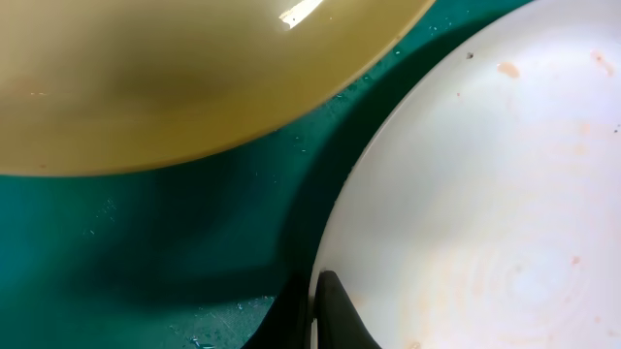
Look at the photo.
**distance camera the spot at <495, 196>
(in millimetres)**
104 mm

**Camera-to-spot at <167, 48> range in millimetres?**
76 mm

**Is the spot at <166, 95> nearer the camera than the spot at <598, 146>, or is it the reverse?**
the spot at <166, 95>

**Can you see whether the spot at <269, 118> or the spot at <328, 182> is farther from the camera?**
the spot at <328, 182>

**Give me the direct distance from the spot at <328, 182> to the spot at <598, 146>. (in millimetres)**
96 mm

